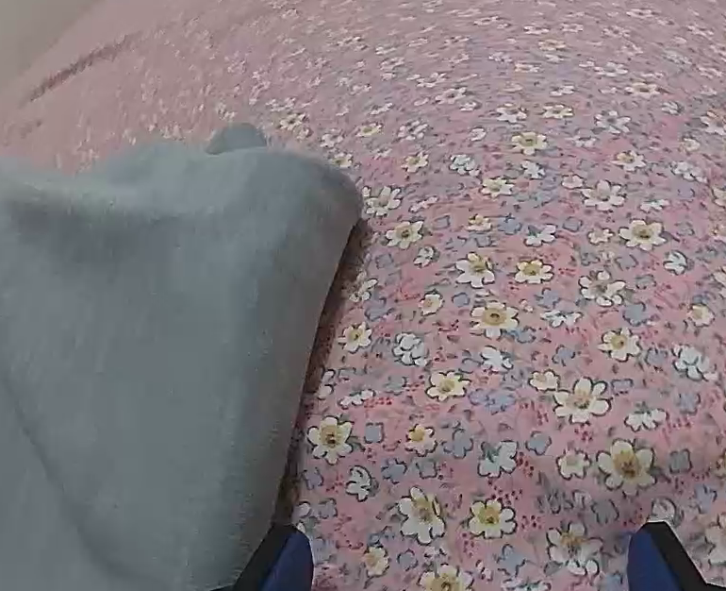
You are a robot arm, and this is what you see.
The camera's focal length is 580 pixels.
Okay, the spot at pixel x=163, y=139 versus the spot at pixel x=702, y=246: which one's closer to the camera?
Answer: The spot at pixel x=702, y=246
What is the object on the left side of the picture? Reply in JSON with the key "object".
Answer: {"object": "folded grey-green cloth"}
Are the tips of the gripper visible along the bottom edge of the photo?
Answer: Yes, two dark tips show along the bottom edge.
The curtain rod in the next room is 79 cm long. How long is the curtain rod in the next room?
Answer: 79 cm
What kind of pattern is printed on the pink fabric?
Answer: It has a print of small white, yellow and blue-grey flowers.
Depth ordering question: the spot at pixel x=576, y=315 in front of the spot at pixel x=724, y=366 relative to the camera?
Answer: No
